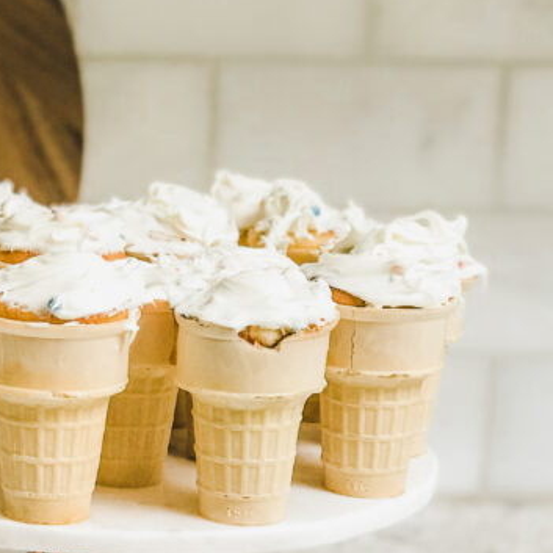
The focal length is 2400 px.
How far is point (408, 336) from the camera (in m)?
0.92
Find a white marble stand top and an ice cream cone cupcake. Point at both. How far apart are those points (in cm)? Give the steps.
White marble stand top: at (112, 506), depth ≈ 91.7 cm
Ice cream cone cupcake: at (249, 379), depth ≈ 88.0 cm
Offset across the image ≈ 7.0 cm
Depth offset = 91.7 - 88.0 = 3.7 cm
Distance = √(offset across the image² + depth offset²) = √(7.0² + 3.7²) = 7.9 cm
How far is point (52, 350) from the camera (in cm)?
87.1
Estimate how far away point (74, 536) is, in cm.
87.6
